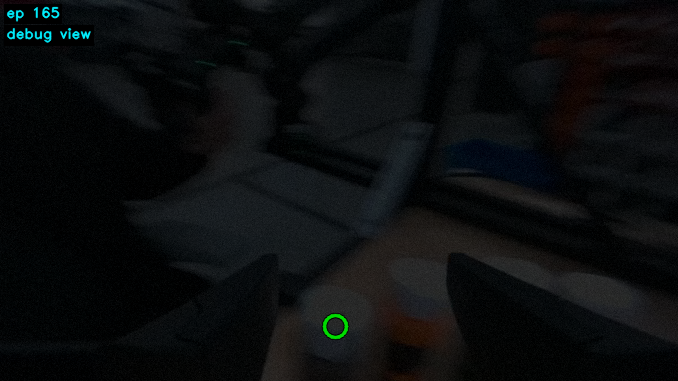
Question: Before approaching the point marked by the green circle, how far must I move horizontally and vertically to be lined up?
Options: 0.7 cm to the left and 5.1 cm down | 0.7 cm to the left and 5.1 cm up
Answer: 0.7 cm to the left and 5.1 cm down

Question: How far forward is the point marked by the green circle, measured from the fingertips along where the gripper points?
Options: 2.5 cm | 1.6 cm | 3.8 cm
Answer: 3.8 cm

